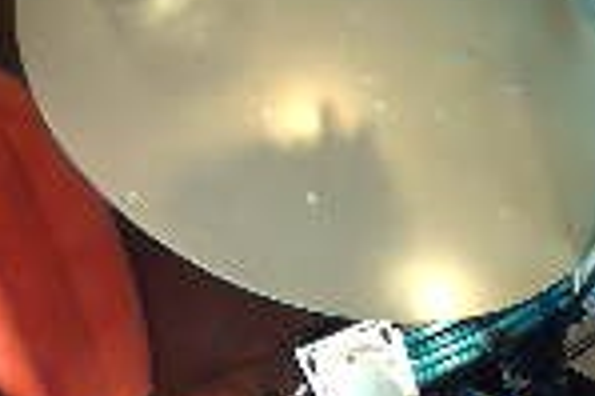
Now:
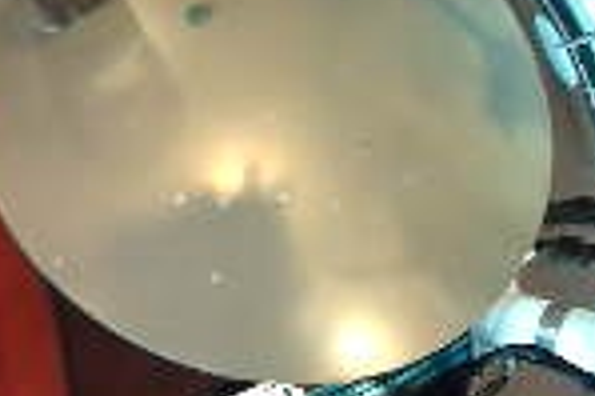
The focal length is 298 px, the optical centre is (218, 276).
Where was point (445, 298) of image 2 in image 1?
[548, 235]
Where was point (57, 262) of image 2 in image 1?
[132, 196]
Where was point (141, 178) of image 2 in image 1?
[218, 98]
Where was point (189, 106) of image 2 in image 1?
[262, 16]
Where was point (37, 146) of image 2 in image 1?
[99, 81]
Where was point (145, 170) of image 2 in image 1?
[221, 89]
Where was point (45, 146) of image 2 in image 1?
[108, 79]
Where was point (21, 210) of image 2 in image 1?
[90, 150]
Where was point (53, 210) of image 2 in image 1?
[124, 145]
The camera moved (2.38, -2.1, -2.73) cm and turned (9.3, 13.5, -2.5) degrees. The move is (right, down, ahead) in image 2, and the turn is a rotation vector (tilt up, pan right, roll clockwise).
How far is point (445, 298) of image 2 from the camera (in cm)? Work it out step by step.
Match in image 1: (548, 235)
Lens distortion: too large to triangulate
Depth by eye: about 32.4 cm
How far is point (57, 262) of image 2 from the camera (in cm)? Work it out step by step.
Match in image 1: (132, 196)
Lens distortion: too large to triangulate
Depth by eye: about 30.7 cm
